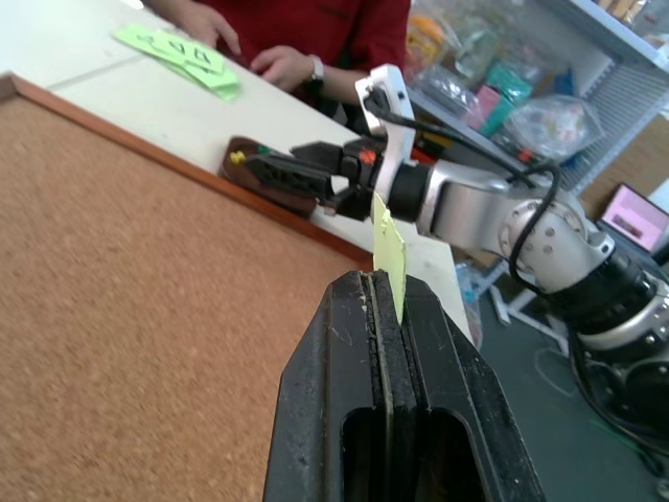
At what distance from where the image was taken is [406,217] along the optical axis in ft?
1.091

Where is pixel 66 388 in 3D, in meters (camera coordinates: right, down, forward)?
(-0.109, 0.055, 0.165)

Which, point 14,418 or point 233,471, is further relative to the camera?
point 233,471

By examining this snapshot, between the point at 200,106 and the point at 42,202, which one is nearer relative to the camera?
the point at 42,202

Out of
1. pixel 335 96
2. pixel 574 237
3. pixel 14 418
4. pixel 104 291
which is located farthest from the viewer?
pixel 335 96

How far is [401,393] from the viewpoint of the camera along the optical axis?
0.195 feet

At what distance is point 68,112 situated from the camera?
11.71 inches

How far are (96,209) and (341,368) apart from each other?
23.8 cm

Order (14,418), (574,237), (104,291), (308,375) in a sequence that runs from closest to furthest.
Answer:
(308,375) < (14,418) < (104,291) < (574,237)

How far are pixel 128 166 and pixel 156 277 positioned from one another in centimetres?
10.8

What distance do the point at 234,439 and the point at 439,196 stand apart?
0.221 metres

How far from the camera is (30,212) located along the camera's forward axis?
0.219 meters

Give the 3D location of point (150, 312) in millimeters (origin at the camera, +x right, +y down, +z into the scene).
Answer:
(-96, 31, 212)

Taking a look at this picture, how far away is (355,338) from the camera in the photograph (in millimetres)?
66

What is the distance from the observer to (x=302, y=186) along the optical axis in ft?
1.095

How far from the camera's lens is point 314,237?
344 mm

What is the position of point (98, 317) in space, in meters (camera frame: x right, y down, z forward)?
(-0.113, 0.031, 0.196)

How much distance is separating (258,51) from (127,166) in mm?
609

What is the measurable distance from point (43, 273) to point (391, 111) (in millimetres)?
242

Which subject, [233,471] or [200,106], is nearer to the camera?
[233,471]

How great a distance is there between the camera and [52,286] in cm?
19.5

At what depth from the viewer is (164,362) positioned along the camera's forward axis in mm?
196

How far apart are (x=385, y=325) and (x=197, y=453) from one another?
142mm
